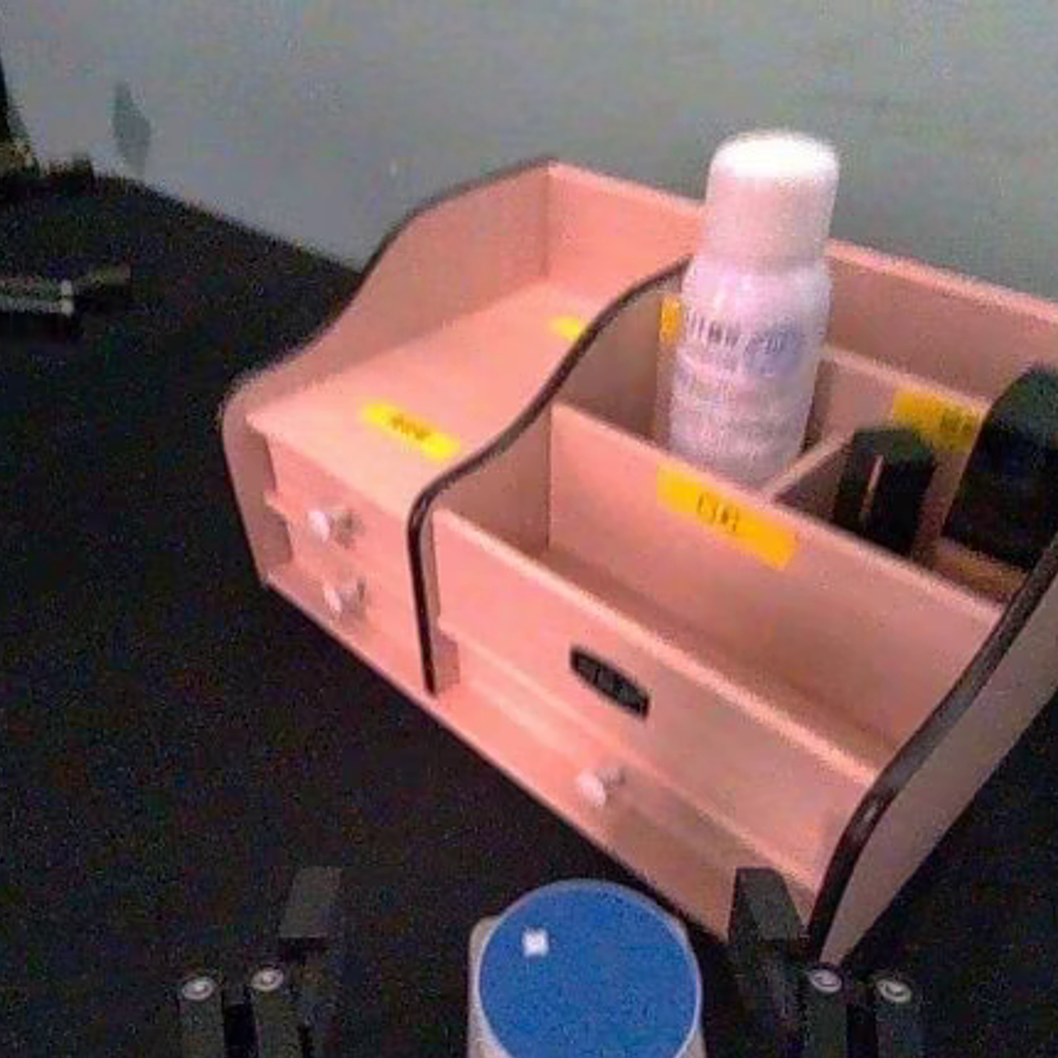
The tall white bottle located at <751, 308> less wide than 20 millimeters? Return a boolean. False
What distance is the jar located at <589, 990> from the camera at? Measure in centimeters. 22.6
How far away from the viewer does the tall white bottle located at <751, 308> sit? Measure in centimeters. 27.5
